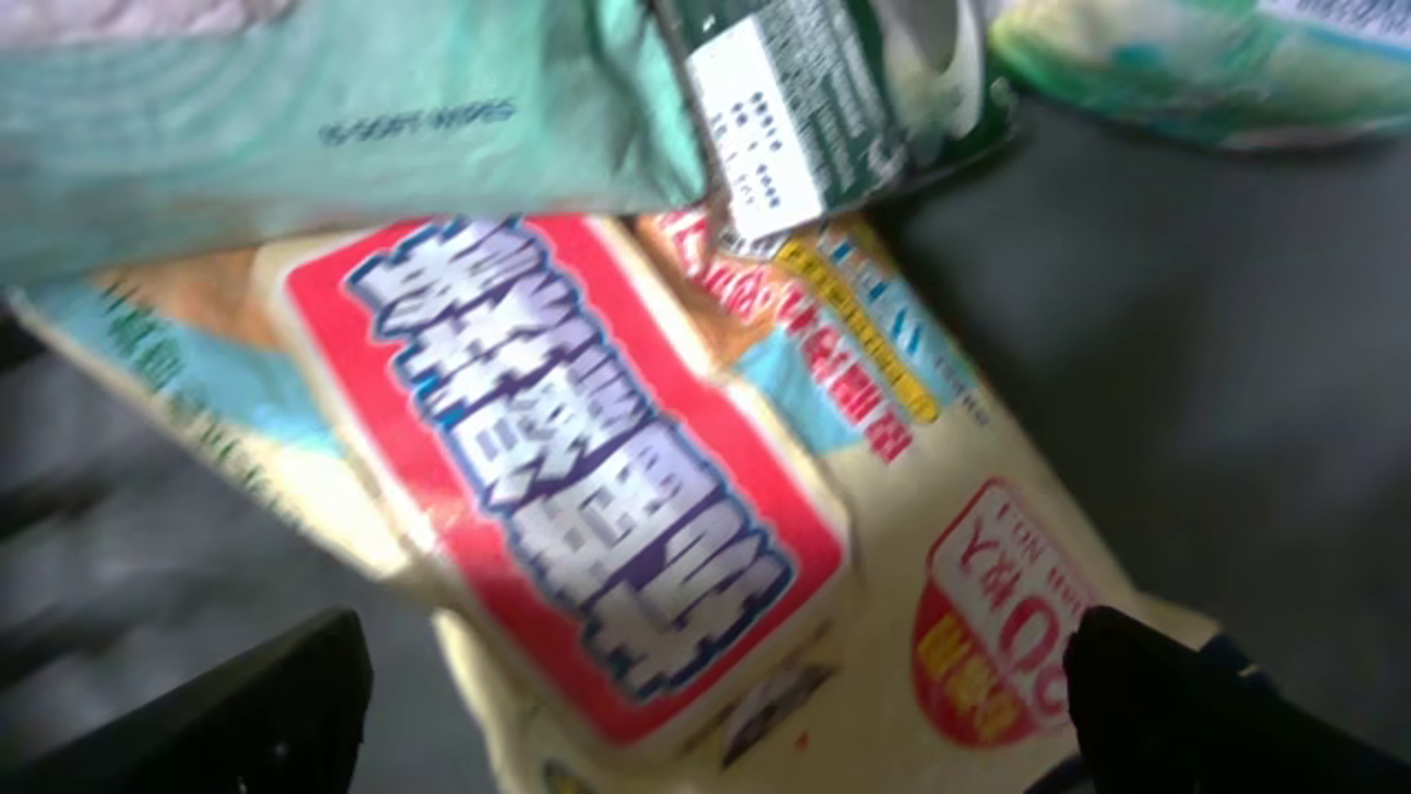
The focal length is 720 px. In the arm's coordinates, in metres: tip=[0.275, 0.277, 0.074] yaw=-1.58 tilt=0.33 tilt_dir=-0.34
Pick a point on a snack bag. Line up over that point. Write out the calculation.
Snack bag: at (1231, 73)
Where the gripper would land: (701, 645)
Offset right in the picture ~ 0.085 m
Offset up in the picture ~ 0.082 m
Picture right, in the arm's axes = (cos(yaw), sin(yaw)) = (cos(-1.58), sin(-1.58)) = (-0.009, -1.000)
Picture up, in the arm's axes = (-sin(yaw), cos(yaw)) = (1.000, -0.009)
Move = offset right * picture right + offset up * picture up = 0.085 * (-0.009, -1.000) + 0.082 * (1.000, -0.009) = (0.081, -0.086) m
Target = tip + move = (0.275, 0.277) + (0.081, -0.086) = (0.356, 0.191) m
Distance to move = sqrt(0.081**2 + (-0.086)**2) = 0.118 m
Already lined up (within 0.02 m)? 0.118 >= 0.02, so no
